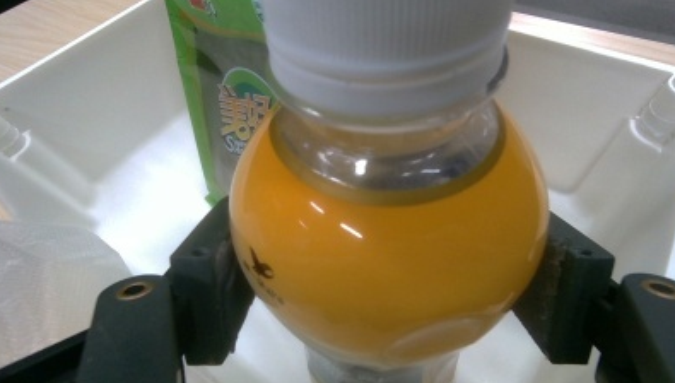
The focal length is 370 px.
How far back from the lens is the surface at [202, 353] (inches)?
2.9 inches.
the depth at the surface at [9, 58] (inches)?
14.3 inches.
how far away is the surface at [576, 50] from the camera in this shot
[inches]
6.5 inches.
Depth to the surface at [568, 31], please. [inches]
12.0 inches.
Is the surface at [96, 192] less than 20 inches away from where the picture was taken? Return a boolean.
True
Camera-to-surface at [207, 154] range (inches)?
7.9 inches.
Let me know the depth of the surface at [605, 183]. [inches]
7.3 inches.
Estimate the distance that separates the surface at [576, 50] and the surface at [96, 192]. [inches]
11.2 inches.
